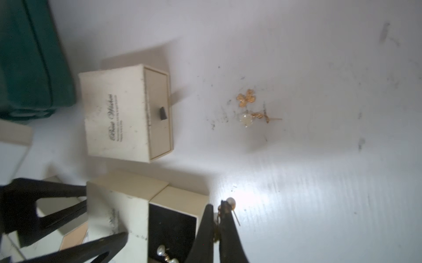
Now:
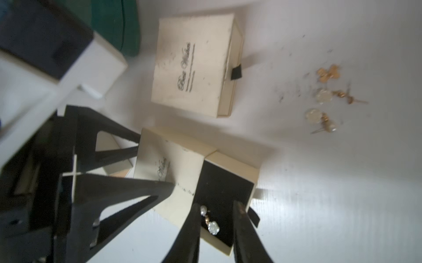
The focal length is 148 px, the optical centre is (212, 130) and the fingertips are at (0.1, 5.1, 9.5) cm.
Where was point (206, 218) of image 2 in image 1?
[166, 257]
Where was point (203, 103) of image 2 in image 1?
[135, 151]
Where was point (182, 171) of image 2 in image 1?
[132, 218]
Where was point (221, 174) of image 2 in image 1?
[168, 212]
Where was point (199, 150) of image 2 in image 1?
[144, 194]
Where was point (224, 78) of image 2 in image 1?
[149, 123]
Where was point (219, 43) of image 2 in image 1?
[136, 92]
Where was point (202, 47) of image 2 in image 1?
[123, 97]
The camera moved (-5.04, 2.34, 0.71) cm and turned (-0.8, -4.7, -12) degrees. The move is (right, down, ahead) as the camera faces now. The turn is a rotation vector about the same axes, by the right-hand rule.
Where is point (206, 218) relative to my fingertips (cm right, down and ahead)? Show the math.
Same point in image 1: (166, 257)
Lens distortion: small
With the camera's turn undone = (166, 257) rotated by (0.8, 4.7, 12) degrees = (155, 239)
Shift in x = 155 - 206 = -51 px
Pixels from centre = 155 - 212 = -57 px
Depth = (focal length * move right - pixels from centre * move ahead) / shift = (148 * (-5.04) - (-57) * 0.71) / (-51) = (-745.92 - (-40.47)) / (-51) = -705.45 / (-51) = 13.8 cm
Right of the camera: about -0.5 cm
Down from the camera: about 7.7 cm
Offset = (right, down, depth) - fingertips = (-0.5, 7.7, 13.8) - (0.1, 5.1, 9.5) = (-0.6, 2.6, 4.3) cm
Between the fingers? no
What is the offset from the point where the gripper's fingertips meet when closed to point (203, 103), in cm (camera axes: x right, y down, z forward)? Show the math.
Same point in image 1: (135, 151)
Lens distortion: small
With the camera's turn undone = (135, 151) rotated by (0.8, 4.7, 12) degrees = (148, 134)
Shift in x = 148 - 203 = -55 px
Pixels from centre = 148 - 212 = -64 px
Depth = (focal length * move right - pixels from centre * move ahead) / shift = (148 * (-5.04) - (-64) * 0.71) / (-55) = (-745.92 - (-45.44)) / (-55) = -700.48 / (-55) = 12.7 cm
Right of the camera: about -0.7 cm
Down from the camera: about -2.1 cm
Offset = (right, down, depth) - fingertips = (-0.7, -2.1, 12.7) - (0.1, 5.1, 9.5) = (-0.8, -7.2, 3.2) cm
Between the fingers? no
